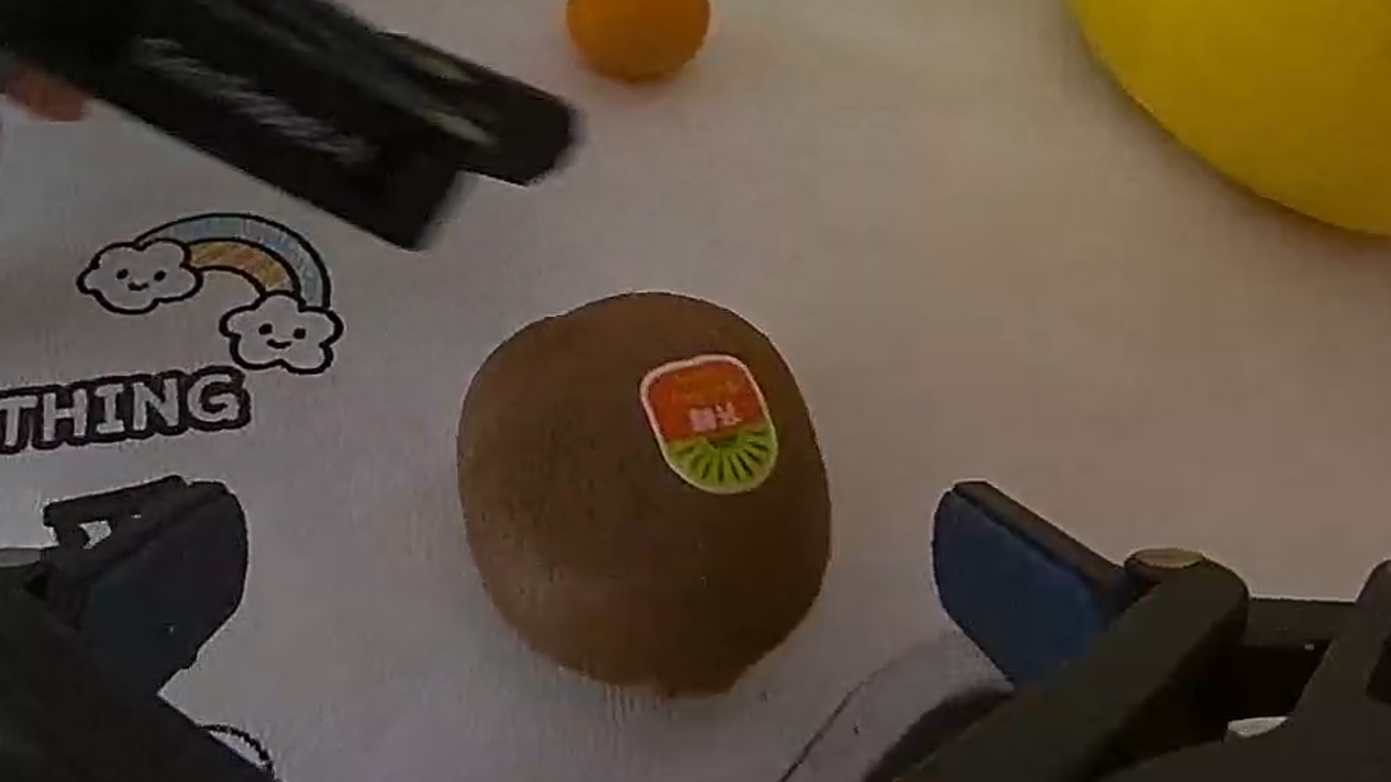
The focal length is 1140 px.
To grasp the kiwi, what opening width is needed (centimeters)? Tell me briefly. Answer: Around 5.5 cm across.
Would you say the white printed tablecloth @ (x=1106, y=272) or the kiwi is farther from the camera? Tell me briefly. Answer: The white printed tablecloth is further.
